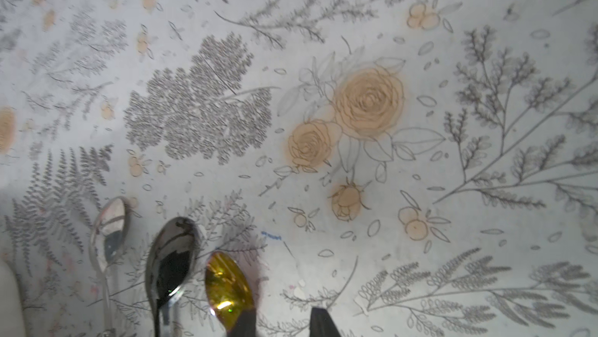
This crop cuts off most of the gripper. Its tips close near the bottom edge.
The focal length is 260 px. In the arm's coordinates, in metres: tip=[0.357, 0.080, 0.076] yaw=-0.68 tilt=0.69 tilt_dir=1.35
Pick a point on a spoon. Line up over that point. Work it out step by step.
Spoon: pixel (111, 222)
Where the gripper would land: (318, 283)
Offset right in the picture: about -0.164 m
Offset up in the picture: about 0.029 m
Picture right, in the arm's axes = (cos(yaw), sin(yaw)) = (cos(-0.68), sin(-0.68)) = (0.778, -0.629)
Picture up, in the arm's axes = (-sin(yaw), cos(yaw)) = (0.629, 0.778)
Move = offset right * picture right + offset up * picture up = -0.164 * (0.778, -0.629) + 0.029 * (0.629, 0.778) = (-0.109, 0.126) m
New position = tip + move = (0.357, 0.080) + (-0.109, 0.126) = (0.248, 0.206) m
Distance to move = sqrt((-0.109)^2 + 0.126^2) = 0.167 m
Already lined up (within 0.02 m)? 0.167 >= 0.02, so no
